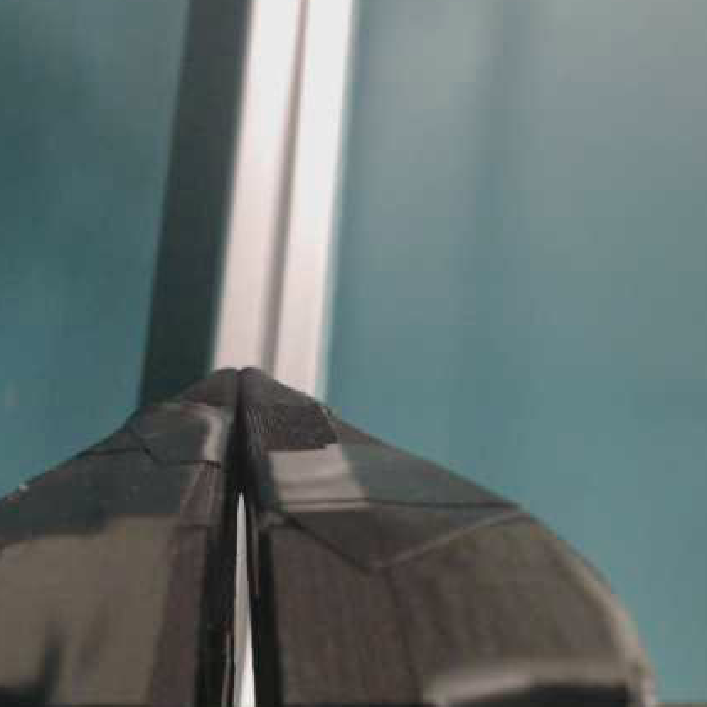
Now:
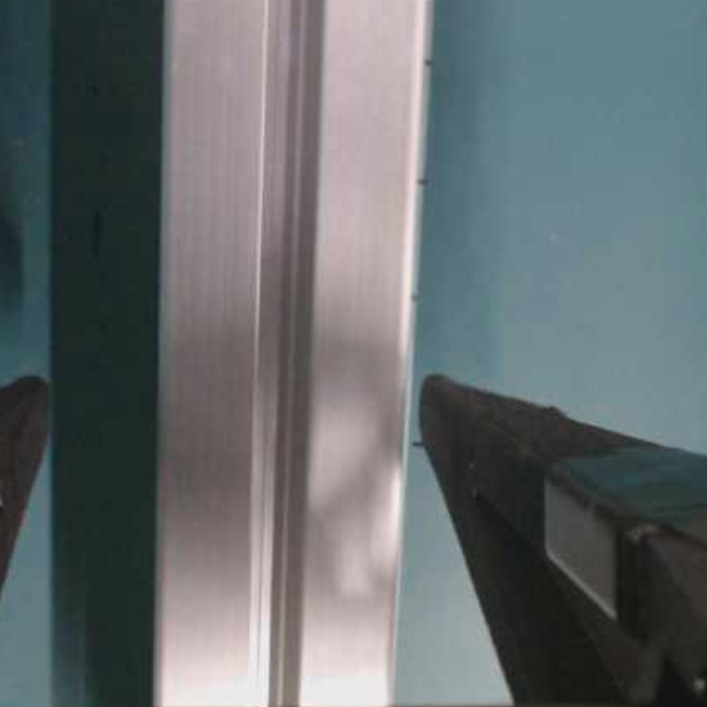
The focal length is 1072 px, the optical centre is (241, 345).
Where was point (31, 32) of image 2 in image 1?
[141, 318]
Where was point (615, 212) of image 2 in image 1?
[421, 432]
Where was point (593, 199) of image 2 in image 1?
[410, 424]
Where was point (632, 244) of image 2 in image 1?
[429, 449]
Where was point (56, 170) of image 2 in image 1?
[145, 384]
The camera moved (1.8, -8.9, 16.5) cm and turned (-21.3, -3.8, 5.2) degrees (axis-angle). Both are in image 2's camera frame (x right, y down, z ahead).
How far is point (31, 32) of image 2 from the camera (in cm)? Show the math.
In image 1: (141, 318)
Lens distortion: small
Without the rotation = (141, 318) rotated by (21.3, 3.8, -5.2) degrees = (186, -96)
Disparity in x = 186 - 31 = 155 px
Pixels from centre = 186 - 241 = -55 px
Depth = (focal length * move right - pixels from centre * move ahead) / disparity = (1072 * 1.8 - (-55) * 16.5) / 155 = (1929.6 - (-907.5)) / 155 = 2837.1 / 155 = 18.3 cm
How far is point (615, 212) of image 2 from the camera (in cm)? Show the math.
In image 1: (421, 432)
Lens distortion: small
Without the rotation = (421, 432) rotated by (21.3, 3.8, -5.2) degrees = (494, 1)
Disparity in y = 1 - 212 = -211 px
Pixels from centre = 1 - 345 = -344 px
Depth = (focal length * move down - pixels from centre * move ahead) / disparity = (1072 * (-8.9) - (-344) * 16.5) / (-211) = (-9540.8 - (-5676)) / (-211) = -3864.8 / (-211) = 18.3 cm
